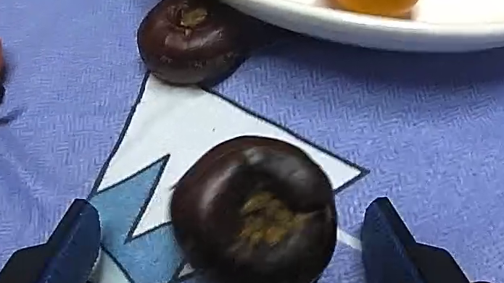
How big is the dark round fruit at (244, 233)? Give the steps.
Actual size ≈ 3.9 cm
Opposite edges: (208, 277), (309, 157)
Apparent size = √((309 − 208)² + (277 − 157)²) = 157 px
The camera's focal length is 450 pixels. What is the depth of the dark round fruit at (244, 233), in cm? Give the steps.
Distance from the camera = focal length × actual size / apparent size = 450 × 3.9 / 157 = 11.2 cm
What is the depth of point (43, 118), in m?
0.162
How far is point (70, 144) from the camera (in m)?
0.153
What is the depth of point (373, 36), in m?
0.130
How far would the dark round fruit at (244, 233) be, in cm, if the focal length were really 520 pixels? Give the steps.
Distance from the camera = focal length × actual size / apparent size = 520 × 3.9 / 157 = 12.9 cm
